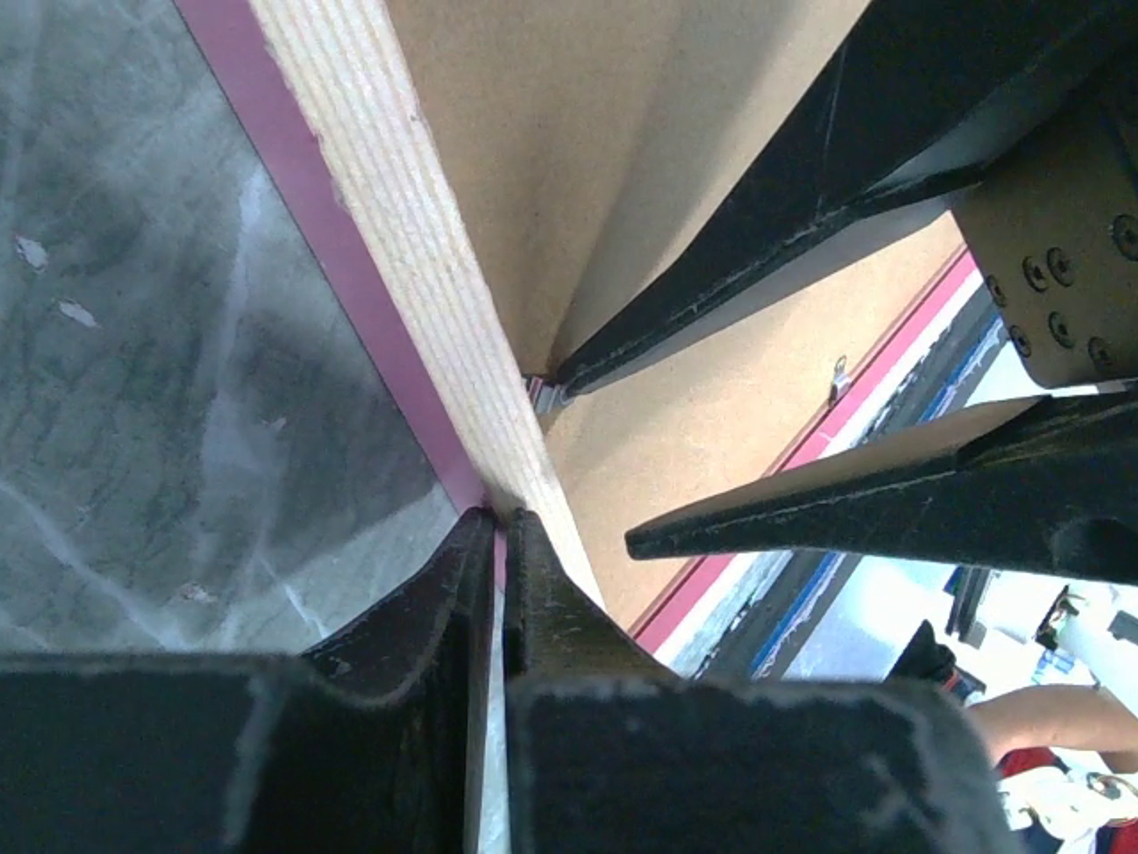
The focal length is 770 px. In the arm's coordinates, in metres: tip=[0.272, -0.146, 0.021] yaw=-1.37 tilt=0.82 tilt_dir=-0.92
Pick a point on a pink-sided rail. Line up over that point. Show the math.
Pink-sided rail: pixel (653, 623)
Spot straight below the gripper: (457, 490)
Error right in the image ≈ 0.070 m
Error up in the image ≈ -0.085 m
Image right, in the arm's axes = (cos(yaw), sin(yaw)) = (cos(-1.37), sin(-1.37)) = (0.199, -0.980)
Image up, in the arm's axes = (-sin(yaw), cos(yaw)) = (0.980, 0.199)
Move = error right × image right + error up × image up = 0.070 × (0.199, -0.980) + (-0.085) × (0.980, 0.199) = (-0.069, -0.086) m
New position = tip + move = (0.272, -0.146) + (-0.069, -0.086) = (0.203, -0.232) m
Distance to move = √((-0.069)² + (-0.086)²) = 0.110 m
Lined up before moving (within 0.02 m)? 0.110 ≥ 0.02, so no
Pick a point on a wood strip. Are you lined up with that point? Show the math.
Wood strip: pixel (333, 45)
Spot straight below the gripper: (457, 490)
Error right in the image ≈ -0.029 m
Error up in the image ≈ 0.085 m
Image right, in the arm's axes = (cos(yaw), sin(yaw)) = (cos(-1.37), sin(-1.37)) = (0.199, -0.980)
Image up, in the arm's axes = (-sin(yaw), cos(yaw)) = (0.980, 0.199)
Move = error right × image right + error up × image up = -0.029 × (0.199, -0.980) + 0.085 × (0.980, 0.199) = (0.078, 0.045) m
New position = tip + move = (0.272, -0.146) + (0.078, 0.045) = (0.350, -0.101) m
Distance to move = √(0.078² + 0.045²) = 0.090 m
Lined up (within 0.02 m)? 0.090 ≥ 0.02, so no
